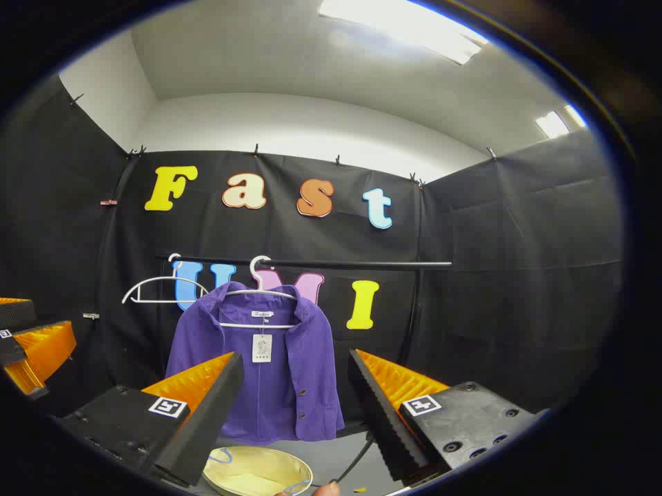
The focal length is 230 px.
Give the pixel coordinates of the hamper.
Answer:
[255,472]

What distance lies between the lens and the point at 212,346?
1.282 feet

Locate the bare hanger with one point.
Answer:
(158, 289)

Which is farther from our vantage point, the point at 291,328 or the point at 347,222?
the point at 347,222

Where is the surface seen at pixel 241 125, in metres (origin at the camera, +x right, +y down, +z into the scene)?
(-0.725, -1.223, 1.525)

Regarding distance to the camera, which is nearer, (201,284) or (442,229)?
(201,284)

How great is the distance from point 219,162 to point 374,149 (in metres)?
1.21

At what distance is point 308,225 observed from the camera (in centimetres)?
111.7

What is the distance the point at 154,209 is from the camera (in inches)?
34.23

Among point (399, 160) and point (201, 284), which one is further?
point (399, 160)

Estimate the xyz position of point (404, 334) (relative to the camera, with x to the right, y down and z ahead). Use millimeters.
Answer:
(455, 570, 1173)

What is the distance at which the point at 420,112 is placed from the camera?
1845 mm

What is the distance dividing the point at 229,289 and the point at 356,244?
816 millimetres

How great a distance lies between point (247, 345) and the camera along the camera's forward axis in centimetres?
46.9

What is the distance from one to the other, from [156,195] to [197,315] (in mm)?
947

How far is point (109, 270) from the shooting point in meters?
0.72

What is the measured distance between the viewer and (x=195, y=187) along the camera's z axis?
0.97 meters

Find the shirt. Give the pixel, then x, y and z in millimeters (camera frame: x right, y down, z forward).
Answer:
(265, 373), at (-157, 375, 475)

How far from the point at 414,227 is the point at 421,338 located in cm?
76.3

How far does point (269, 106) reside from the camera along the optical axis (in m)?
1.64
